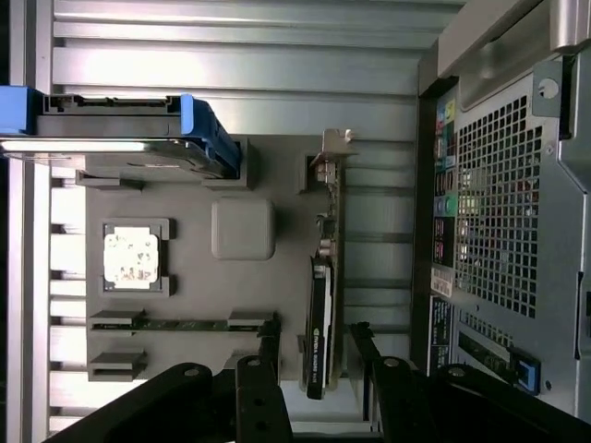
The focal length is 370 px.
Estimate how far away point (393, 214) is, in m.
0.315
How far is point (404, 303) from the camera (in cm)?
31.6
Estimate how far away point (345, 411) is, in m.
0.318
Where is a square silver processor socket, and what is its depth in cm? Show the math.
Position in the image: (134, 272)
Opposite edges: (136, 219), (136, 297)
Size in the image = 297 - 219 = 78 px
Real size ≈ 6.5 cm
Distance = focal length × real size / size in the image = 370 × 6.5 / 78 = 30.8 cm
